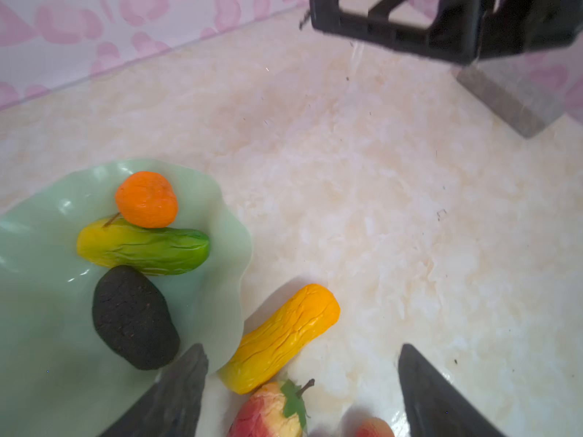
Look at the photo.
1. Which has the larger depth value, the fruit bowl at (35, 265) or the surface at (539, 311)?
[a] the fruit bowl at (35, 265)
[b] the surface at (539, 311)
b
2. Depth estimate for the strawberry at (266, 412), please.
[a] 39.4 centimetres
[b] 18.2 centimetres
b
3. How much further from the lens than the surface at (537, 222) is the surface at (68, 86)?
[a] 3.1 centimetres
[b] 1.6 centimetres
[c] 6.2 centimetres
c
4. Depth to the surface at (542, 204), please.
[a] 16.6 centimetres
[b] 33.1 centimetres
b
5. does the camera sit more than 20 centimetres from the surface at (322, 180)
[a] No
[b] Yes
b
6. Let me check the distance from the fruit bowl at (35, 265) to the strawberry at (266, 412).
[a] 23.5 centimetres
[b] 6.2 centimetres
[c] 9.7 centimetres
[d] 15.1 centimetres
a
7. Estimate depth: the surface at (339, 176).
[a] 33.3 centimetres
[b] 8.6 centimetres
[c] 16.9 centimetres
a
8. Roughly how far is the surface at (322, 180) from the surface at (537, 222) in the actual scene?
[a] 29.7 centimetres
[b] 60.2 centimetres
a
